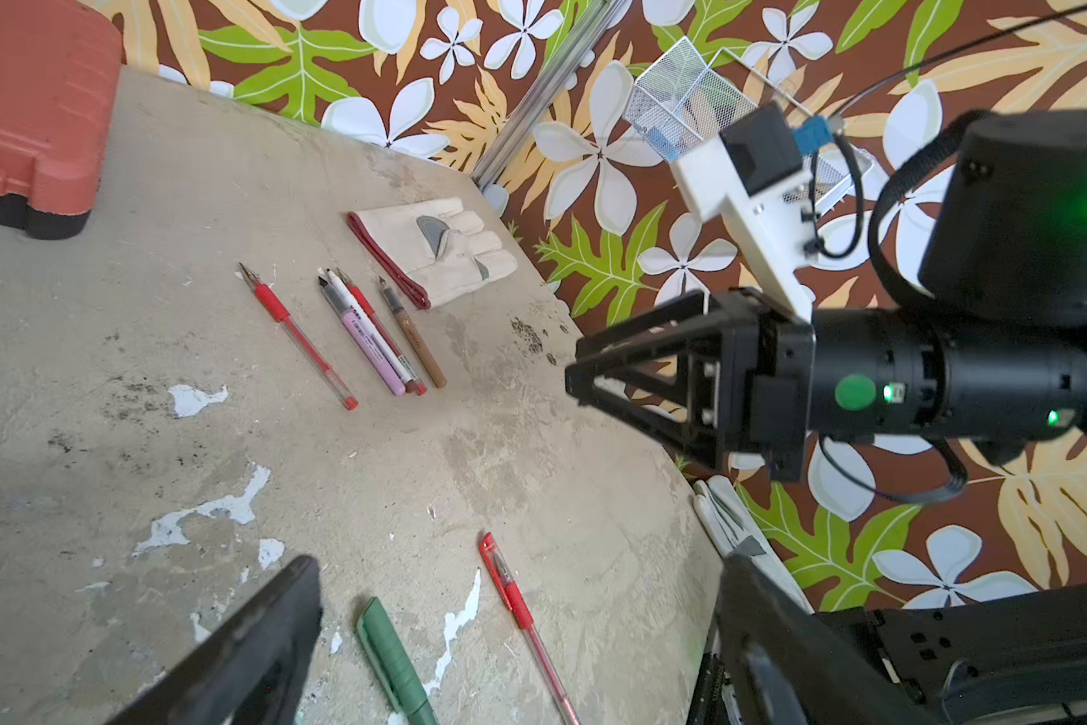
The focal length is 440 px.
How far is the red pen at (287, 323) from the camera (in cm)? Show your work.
Real size ≈ 13.8 cm
Endpoints: (239, 263), (355, 407)
Apparent size = √((355 − 239)² + (407 − 263)²) = 185 px
Distance = focal length × real size / apparent size = 440 × 13.8 / 185 = 32.8 cm
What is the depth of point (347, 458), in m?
0.305
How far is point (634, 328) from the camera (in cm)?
24.1
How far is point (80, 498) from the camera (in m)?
0.204
